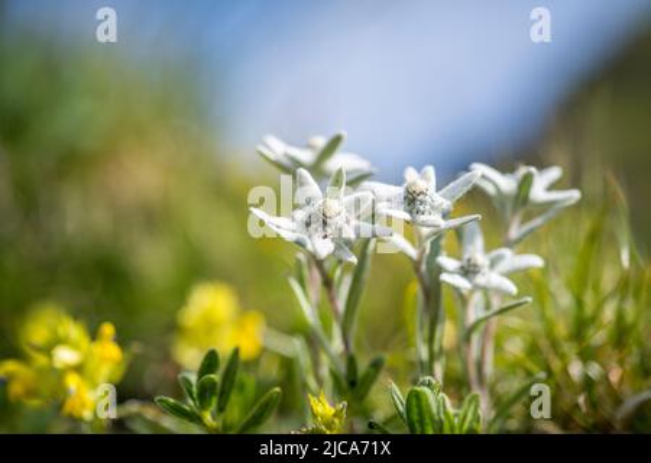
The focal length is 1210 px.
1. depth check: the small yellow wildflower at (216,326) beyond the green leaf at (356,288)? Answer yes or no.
Yes
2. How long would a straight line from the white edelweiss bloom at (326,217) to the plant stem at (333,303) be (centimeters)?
3.9 cm
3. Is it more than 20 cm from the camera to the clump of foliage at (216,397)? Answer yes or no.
Yes
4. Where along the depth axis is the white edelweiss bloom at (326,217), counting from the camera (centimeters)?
35.2 cm
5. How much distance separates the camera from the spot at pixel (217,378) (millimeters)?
362 mm
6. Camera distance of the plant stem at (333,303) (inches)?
15.0 in
